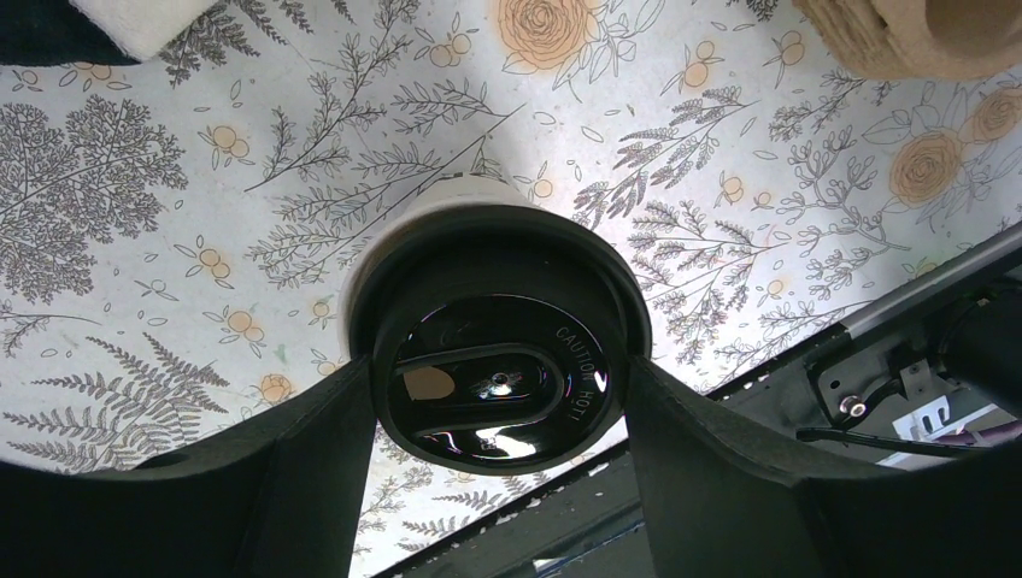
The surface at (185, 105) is 0 millimeters above the table.
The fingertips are 128 millimeters off the table.
